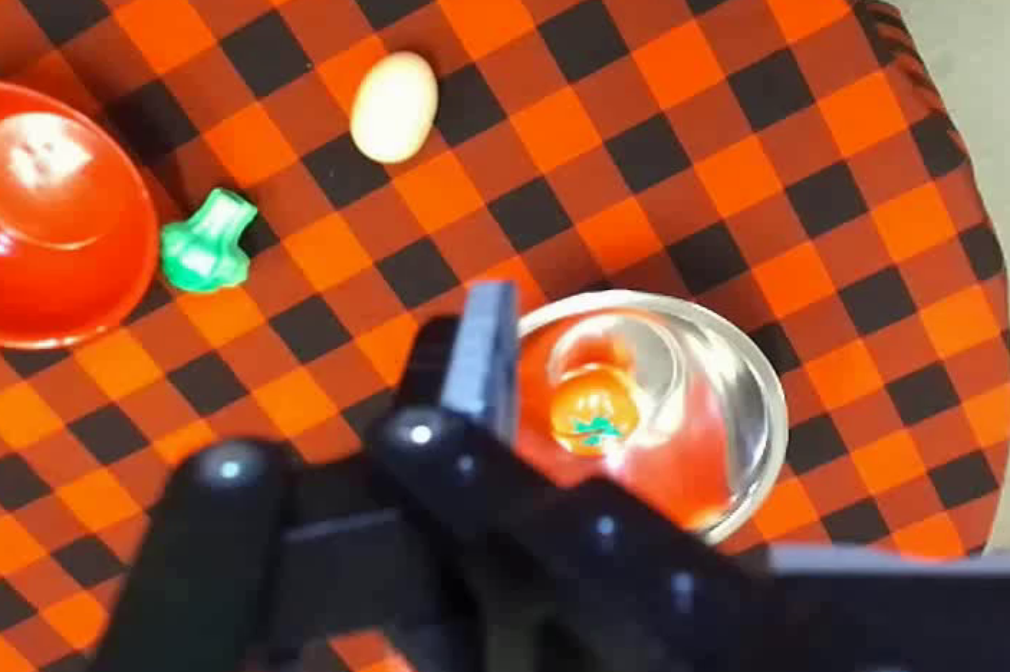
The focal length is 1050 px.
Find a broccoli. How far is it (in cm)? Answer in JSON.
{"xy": [207, 244], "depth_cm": 58.9}
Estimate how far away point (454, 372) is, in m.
0.129
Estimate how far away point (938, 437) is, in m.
0.705
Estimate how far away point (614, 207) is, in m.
0.631
